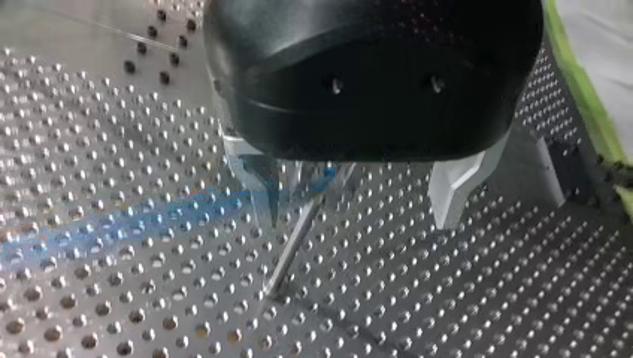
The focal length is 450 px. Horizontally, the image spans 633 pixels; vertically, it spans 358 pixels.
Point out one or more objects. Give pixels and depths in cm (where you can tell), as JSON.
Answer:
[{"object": "thin post", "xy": [299, 231], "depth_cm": 26.3}, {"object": "cable", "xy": [150, 220]}]

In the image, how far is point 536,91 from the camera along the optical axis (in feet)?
2.024

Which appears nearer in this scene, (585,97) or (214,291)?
(214,291)

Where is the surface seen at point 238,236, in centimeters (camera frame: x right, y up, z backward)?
(-6.1, -3.5, -33.5)

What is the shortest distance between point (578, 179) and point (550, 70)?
9.17 inches

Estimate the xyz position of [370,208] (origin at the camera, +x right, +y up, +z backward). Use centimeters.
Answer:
(4.4, -1.7, -39.3)

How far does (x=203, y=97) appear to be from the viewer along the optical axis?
1.353ft

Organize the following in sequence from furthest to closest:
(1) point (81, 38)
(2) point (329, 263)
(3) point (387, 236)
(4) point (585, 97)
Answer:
1. (4) point (585, 97)
2. (1) point (81, 38)
3. (3) point (387, 236)
4. (2) point (329, 263)

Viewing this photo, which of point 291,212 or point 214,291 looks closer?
point 214,291

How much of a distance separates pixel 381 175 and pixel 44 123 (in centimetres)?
28.0

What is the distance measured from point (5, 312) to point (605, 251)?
503 millimetres

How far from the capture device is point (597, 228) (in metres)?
0.473

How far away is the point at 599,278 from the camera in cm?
42.6

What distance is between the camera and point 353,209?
1.263ft

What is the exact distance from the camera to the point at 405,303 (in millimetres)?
344

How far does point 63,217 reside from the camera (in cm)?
30.3

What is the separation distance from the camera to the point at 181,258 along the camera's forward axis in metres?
0.310

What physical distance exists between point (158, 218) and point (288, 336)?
0.124 metres
